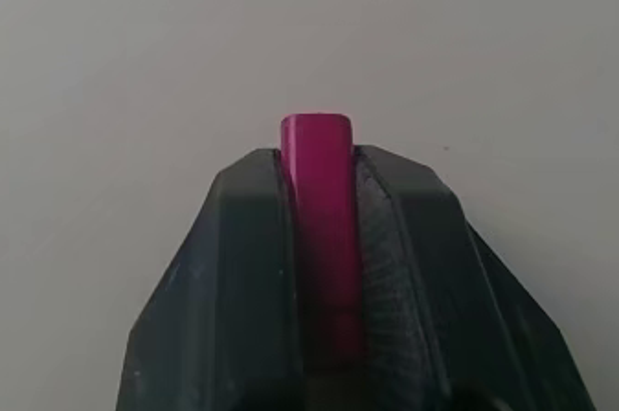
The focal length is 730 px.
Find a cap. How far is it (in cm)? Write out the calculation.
Pixel: (322, 208)
Edges: (314, 114), (332, 363)
Size in the image = √((332 − 314)² + (363 − 114)²) = 250 px
Real size ≈ 3.0 cm
Distance from the camera = focal length × real size / size in the image = 730 × 3.0 / 250 = 8.8 cm
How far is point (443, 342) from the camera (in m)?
0.06
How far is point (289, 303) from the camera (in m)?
0.07
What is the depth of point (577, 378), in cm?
6.2
